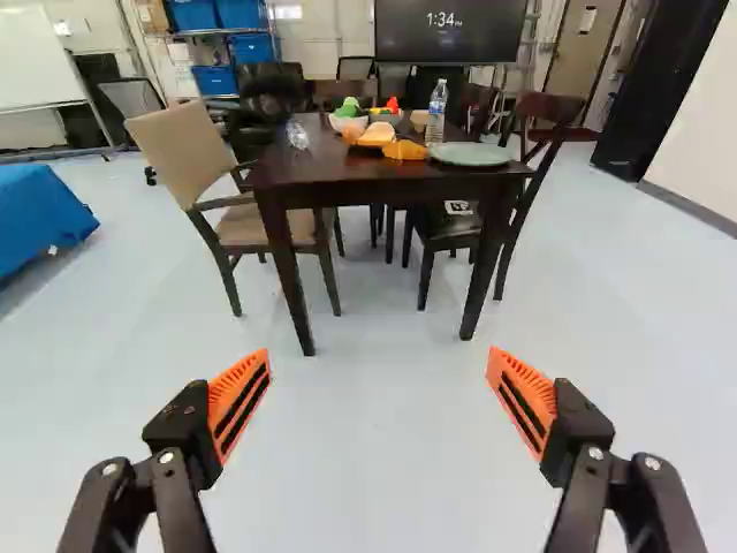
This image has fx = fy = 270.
Looking through the camera, the floor at pixel <380, 451> is about 87.8 cm away.
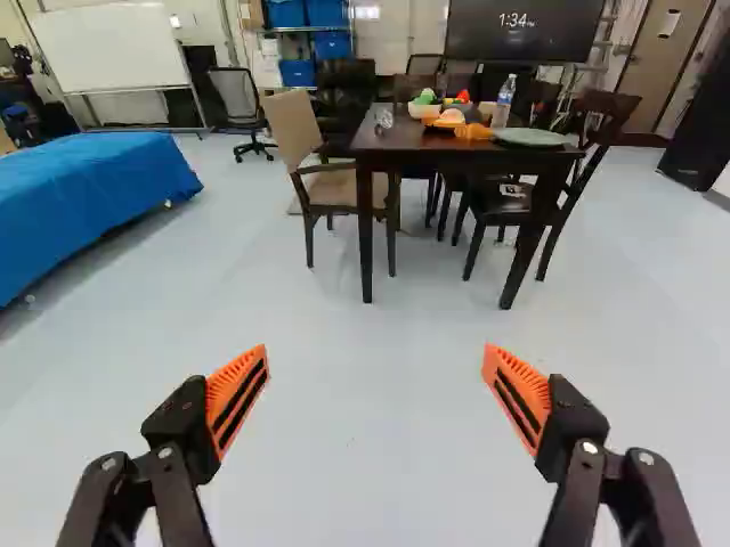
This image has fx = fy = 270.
Looking through the camera, the dark chair at pixel <602, 105> is about 104.7 cm away.
